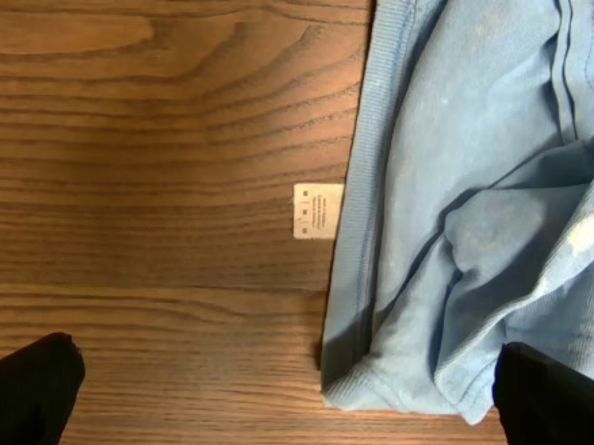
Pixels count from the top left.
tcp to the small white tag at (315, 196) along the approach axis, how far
About 11.4 cm.
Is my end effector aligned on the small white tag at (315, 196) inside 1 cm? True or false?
False.
